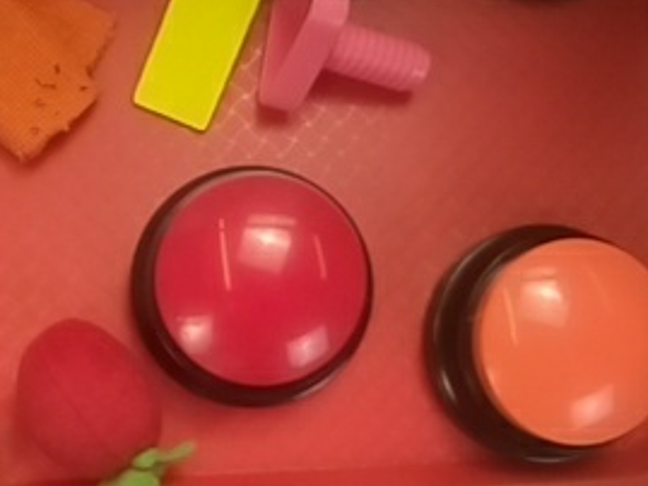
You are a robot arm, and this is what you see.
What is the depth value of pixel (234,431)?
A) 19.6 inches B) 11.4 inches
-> B
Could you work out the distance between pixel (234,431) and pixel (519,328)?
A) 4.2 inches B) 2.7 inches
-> A
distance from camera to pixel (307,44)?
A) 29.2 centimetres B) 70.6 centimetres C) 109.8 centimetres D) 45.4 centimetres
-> A
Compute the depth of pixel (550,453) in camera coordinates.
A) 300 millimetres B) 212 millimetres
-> A
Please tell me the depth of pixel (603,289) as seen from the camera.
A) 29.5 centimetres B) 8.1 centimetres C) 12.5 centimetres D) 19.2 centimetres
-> A
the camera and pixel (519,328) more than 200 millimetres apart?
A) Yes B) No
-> A
